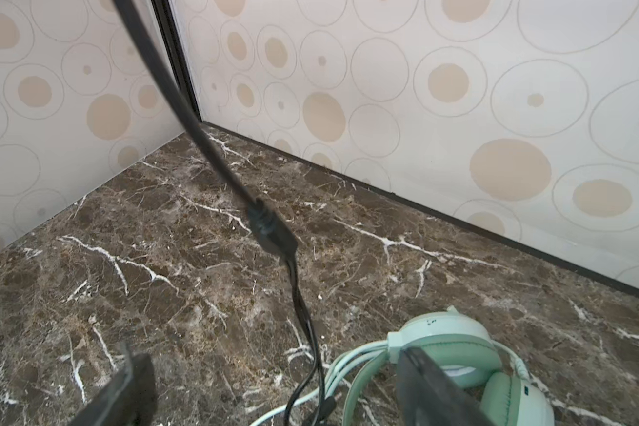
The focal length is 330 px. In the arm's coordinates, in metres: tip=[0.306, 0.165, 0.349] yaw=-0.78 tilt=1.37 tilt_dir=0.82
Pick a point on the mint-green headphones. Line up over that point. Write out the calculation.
Mint-green headphones: pixel (449, 335)
Where the gripper would land: below the picture
Error right in the picture ≈ 0.152 m
Error up in the picture ≈ 0.126 m
Picture right, in the arm's axes = (cos(yaw), sin(yaw)) = (cos(-0.78), sin(-0.78)) = (0.711, -0.703)
Picture up, in the arm's axes = (-sin(yaw), cos(yaw)) = (0.703, 0.711)
Move = error right × picture right + error up × picture up = 0.152 × (0.711, -0.703) + 0.126 × (0.703, 0.711) = (0.197, -0.017) m
Target = tip + move = (0.306, 0.165) + (0.197, -0.017) = (0.503, 0.148) m
Length of the move = √(0.197² + (-0.017)²) = 0.198 m
Lined up to begin with (within 0.02 m)? 0.198 ≥ 0.02, so no
